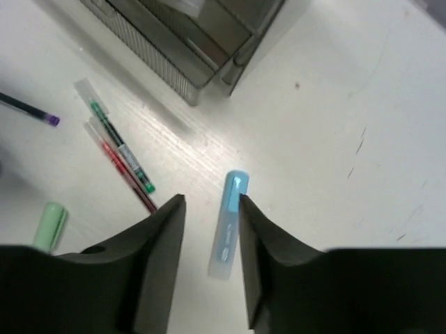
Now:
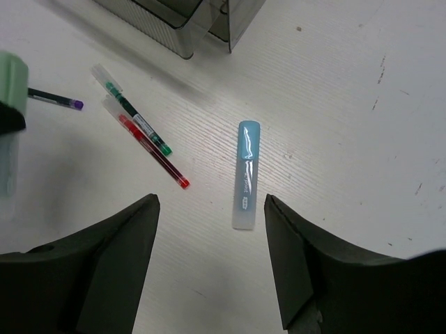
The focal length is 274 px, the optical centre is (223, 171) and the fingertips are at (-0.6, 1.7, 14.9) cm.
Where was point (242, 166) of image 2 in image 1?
[227, 218]
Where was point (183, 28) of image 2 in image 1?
[203, 87]
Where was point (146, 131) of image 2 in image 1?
[132, 164]
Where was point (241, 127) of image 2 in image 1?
[231, 176]
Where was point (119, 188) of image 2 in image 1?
[92, 221]
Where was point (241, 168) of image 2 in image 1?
[225, 219]
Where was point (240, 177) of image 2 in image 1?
[223, 229]
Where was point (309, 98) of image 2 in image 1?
[296, 155]
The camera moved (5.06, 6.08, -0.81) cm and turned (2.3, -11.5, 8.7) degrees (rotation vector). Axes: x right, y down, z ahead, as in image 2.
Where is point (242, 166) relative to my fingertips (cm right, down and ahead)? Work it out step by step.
Match in image 1: (227, 218)
Lens distortion: small
With the camera's turn undone = (227, 218) rotated by (-2.3, 11.5, -8.7) degrees = (291, 225)
Shift in y = 225 - 166 = 59 px
Pixels from centre = 225 - 171 = 54 px
Depth = (focal length * move down - pixels from centre * move ahead) / shift = (274 * 6.08 - 54 * (-0.81)) / 59 = (1665.92 - (-43.74)) / 59 = 1709.66 / 59 = 29.0 cm
Right of the camera ~ 2.1 cm
Down from the camera ~ -0.4 cm
Offset = (right, down, depth) - fingertips = (2.1, -0.4, 29.0) - (-0.6, 1.7, 14.9) = (2.7, -2.1, 14.1) cm
Between the fingers? no
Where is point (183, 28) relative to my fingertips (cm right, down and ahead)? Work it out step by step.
Match in image 1: (203, 87)
Lens distortion: small
With the camera's turn undone = (203, 87) rotated by (-2.3, 11.5, -8.7) degrees = (246, 99)
Shift in y = 99 - 28 = 71 px
Pixels from centre = 99 - 171 = -72 px
Depth = (focal length * move down - pixels from centre * move ahead) / shift = (274 * 6.08 - (-72) * (-0.81)) / 71 = (1665.92 - 58.32) / 71 = 1607.6 / 71 = 22.6 cm
Right of the camera ~ -3.3 cm
Down from the camera ~ -11.9 cm
Offset = (right, down, depth) - fingertips = (-3.3, -11.9, 22.6) - (-0.6, 1.7, 14.9) = (-2.7, -13.6, 7.7) cm
Between the fingers? no
